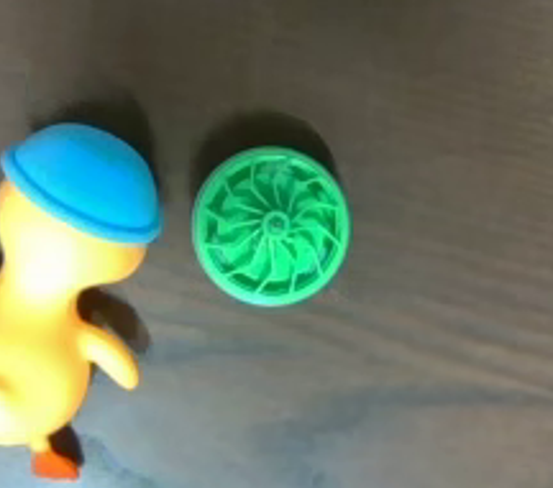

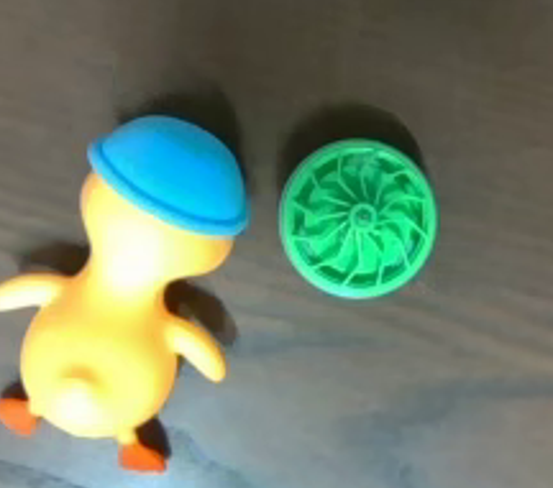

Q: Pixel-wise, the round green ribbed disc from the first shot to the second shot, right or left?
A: right
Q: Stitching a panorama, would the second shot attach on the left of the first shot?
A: yes
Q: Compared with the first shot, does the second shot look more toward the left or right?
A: left
